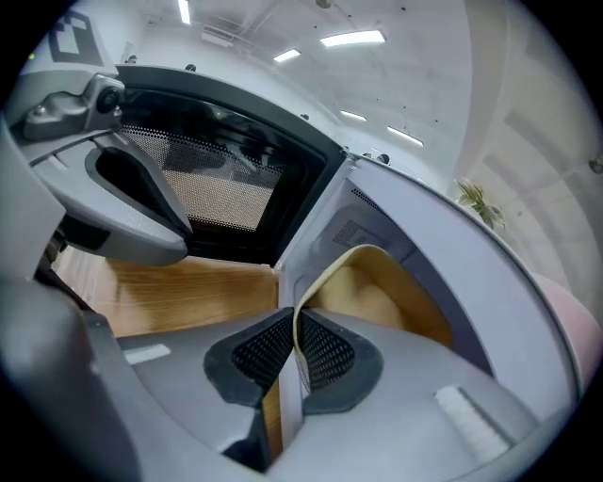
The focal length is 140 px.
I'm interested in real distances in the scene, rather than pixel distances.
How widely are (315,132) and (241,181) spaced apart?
10.4cm

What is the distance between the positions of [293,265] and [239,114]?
226mm

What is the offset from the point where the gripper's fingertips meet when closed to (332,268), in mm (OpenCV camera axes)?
(34, -26, 8)

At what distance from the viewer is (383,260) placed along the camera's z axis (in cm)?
13.3

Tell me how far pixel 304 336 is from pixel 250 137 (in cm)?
18.6

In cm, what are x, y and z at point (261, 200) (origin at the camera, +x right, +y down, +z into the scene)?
(-5.4, -5.1, 19.3)

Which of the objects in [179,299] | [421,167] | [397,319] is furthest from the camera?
[421,167]

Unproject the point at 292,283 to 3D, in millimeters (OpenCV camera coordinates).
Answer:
(-12, 77, 226)

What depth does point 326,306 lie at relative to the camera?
12.9 cm

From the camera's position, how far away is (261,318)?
0.281ft

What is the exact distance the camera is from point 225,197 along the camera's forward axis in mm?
172

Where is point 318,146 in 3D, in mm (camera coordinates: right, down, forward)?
(22, -102, 143)

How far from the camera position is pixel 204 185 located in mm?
151

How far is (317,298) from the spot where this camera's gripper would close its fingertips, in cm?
3.4

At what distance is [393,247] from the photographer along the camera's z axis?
29.2 centimetres

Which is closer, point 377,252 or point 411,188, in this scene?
point 411,188

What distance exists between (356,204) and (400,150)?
17.307 ft

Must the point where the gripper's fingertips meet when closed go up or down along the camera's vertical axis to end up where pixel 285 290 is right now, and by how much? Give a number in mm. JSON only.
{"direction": "down", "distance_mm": 32}

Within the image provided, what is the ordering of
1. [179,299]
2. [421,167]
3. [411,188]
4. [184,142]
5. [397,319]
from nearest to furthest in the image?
[411,188] → [184,142] → [397,319] → [179,299] → [421,167]

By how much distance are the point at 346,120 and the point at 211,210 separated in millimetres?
5836

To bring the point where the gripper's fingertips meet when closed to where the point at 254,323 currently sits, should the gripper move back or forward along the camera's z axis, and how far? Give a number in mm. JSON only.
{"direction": "back", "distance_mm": 29}

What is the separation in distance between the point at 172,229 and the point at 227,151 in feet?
0.36

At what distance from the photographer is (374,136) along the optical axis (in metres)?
3.79

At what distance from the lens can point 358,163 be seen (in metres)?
0.15

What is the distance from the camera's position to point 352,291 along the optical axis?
14.0 cm

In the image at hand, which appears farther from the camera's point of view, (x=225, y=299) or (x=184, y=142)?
(x=225, y=299)

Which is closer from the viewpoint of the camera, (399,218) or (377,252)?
(399,218)
